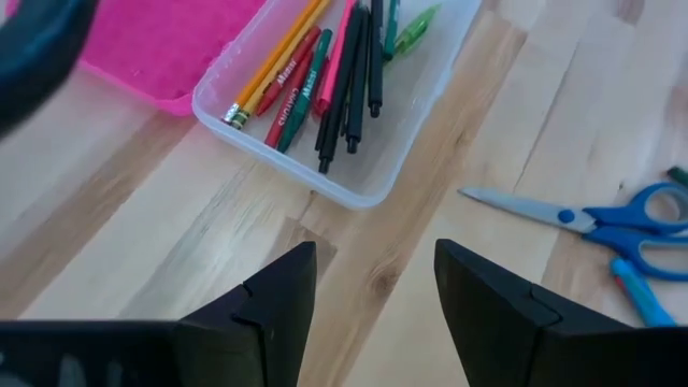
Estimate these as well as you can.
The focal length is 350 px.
<question>A curtain drawn across the picture starting from the left side would cover which first, the blue pen at (629, 278) or the black pen at (376, 47)? Format: JSON</question>
<answer>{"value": "the black pen"}</answer>
<question>With the camera held level facing north, which way from centre lies the blue pen at (629, 278), east or west? Format: JSON</question>
<answer>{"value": "east"}</answer>
